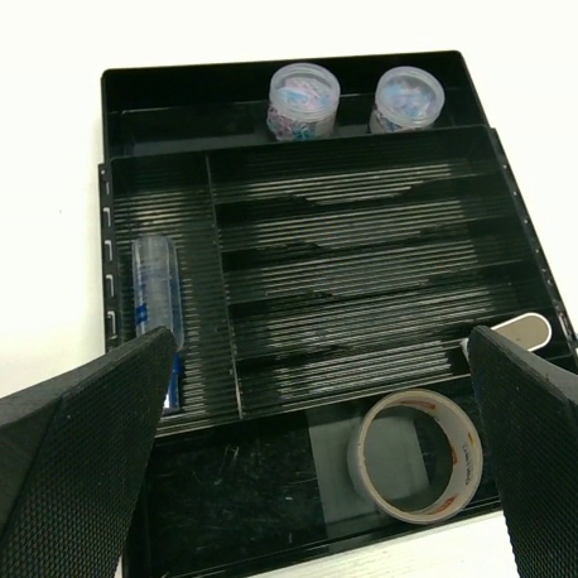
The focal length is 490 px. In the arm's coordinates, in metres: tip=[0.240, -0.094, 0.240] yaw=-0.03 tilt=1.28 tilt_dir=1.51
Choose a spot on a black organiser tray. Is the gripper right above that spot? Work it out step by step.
Black organiser tray: at (341, 259)
Where the gripper would land: (290, 445)
Gap right in the picture ≈ 0.036 m
Gap up in the picture ≈ 0.148 m
Picture right, in the arm's axes = (cos(yaw), sin(yaw)) = (cos(-0.03), sin(-0.03)) = (1.000, -0.030)
Picture up, in the arm's axes = (-sin(yaw), cos(yaw)) = (0.030, 1.000)
Move = gap right × picture right + gap up × picture up = 0.036 × (1.000, -0.030) + 0.148 × (0.030, 1.000) = (0.040, 0.147) m
Target = tip + move = (0.240, -0.094) + (0.040, 0.147) = (0.280, 0.053) m
Distance to move = √(0.040² + 0.147²) = 0.152 m
Lined up (within 0.02 m)? 0.152 ≥ 0.02, so no
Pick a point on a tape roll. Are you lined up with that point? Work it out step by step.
Tape roll: at (453, 420)
Where the gripper would land: (290, 445)
Gap right in the picture ≈ 0.113 m
Gap up in the picture ≈ 0.015 m
Picture right, in the arm's axes = (cos(yaw), sin(yaw)) = (cos(-0.03), sin(-0.03)) = (1.000, -0.030)
Picture up, in the arm's axes = (-sin(yaw), cos(yaw)) = (0.030, 1.000)
Move = gap right × picture right + gap up × picture up = 0.113 × (1.000, -0.030) + 0.015 × (0.030, 1.000) = (0.113, 0.012) m
Target = tip + move = (0.240, -0.094) + (0.113, 0.012) = (0.353, -0.082) m
Distance to move = √(0.113² + 0.012²) = 0.114 m
Lined up (within 0.02 m)? 0.114 ≥ 0.02, so no
